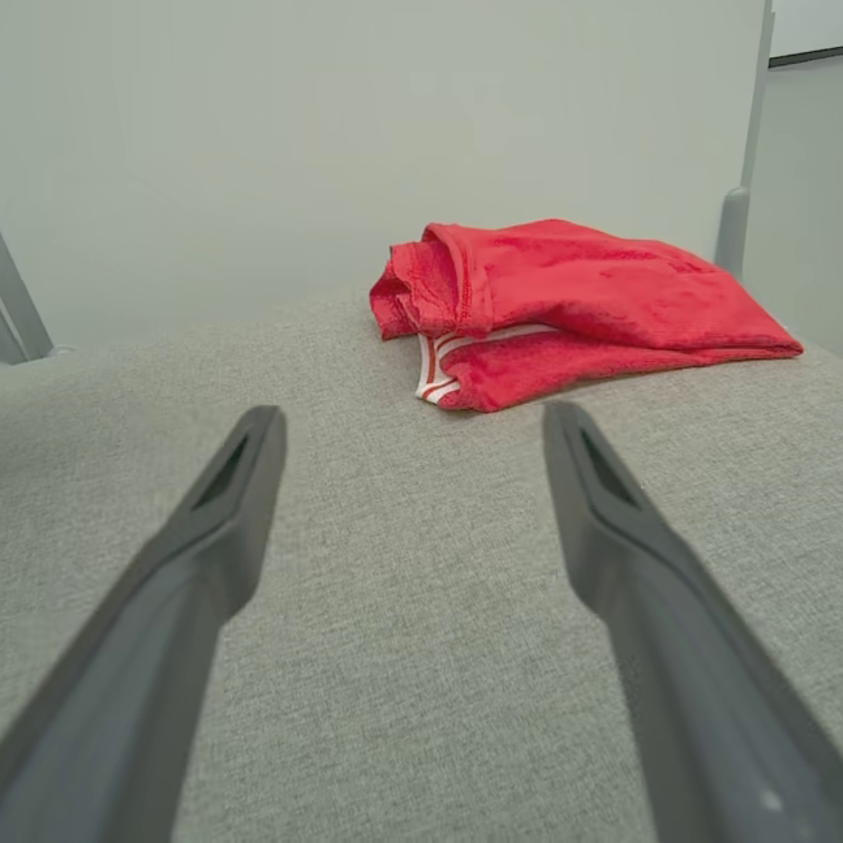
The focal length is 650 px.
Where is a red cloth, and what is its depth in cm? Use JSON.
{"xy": [584, 304], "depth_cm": 33.9}
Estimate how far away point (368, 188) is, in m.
0.786
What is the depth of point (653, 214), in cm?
92.1
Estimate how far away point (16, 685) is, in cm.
22.3
